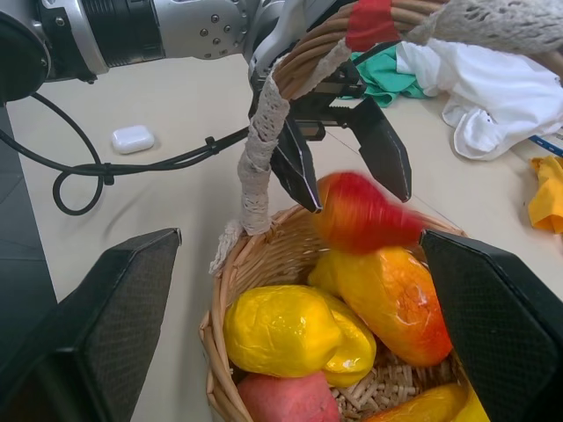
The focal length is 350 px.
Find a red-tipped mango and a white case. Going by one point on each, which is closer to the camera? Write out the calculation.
Red-tipped mango: at (364, 216), depth ≈ 20.0 cm
White case: at (132, 137), depth ≈ 42.7 cm
Comparison: 20.0 < 42.7
Answer: red-tipped mango
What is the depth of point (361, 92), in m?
0.22
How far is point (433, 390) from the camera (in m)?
0.22
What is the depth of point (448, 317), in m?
0.09
